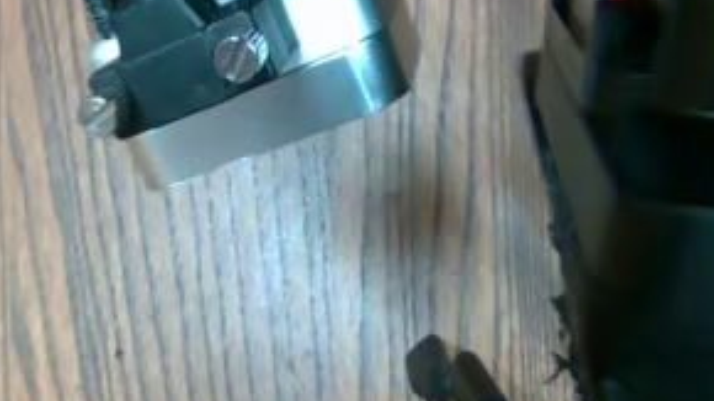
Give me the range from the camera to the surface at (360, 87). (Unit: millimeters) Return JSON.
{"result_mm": 97}

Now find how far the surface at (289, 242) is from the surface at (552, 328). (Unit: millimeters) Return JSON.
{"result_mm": 88}

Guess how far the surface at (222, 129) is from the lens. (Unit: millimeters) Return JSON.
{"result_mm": 99}

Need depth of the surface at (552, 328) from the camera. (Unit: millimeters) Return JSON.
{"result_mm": 257}

